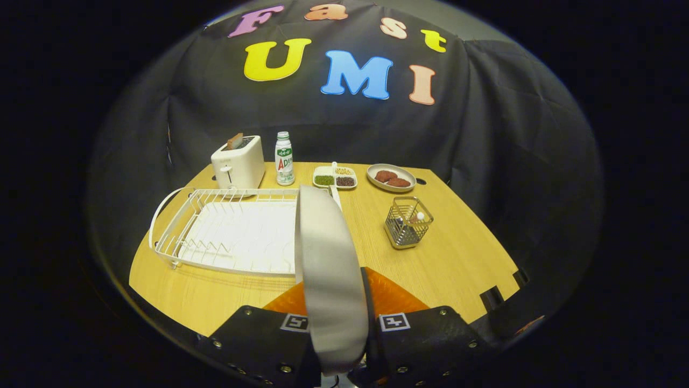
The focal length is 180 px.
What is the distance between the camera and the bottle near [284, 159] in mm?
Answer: 498mm or so.
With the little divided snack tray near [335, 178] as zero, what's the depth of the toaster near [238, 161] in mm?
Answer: About -222mm.
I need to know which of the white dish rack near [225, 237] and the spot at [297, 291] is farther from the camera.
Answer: The white dish rack near [225, 237] lies farther out.
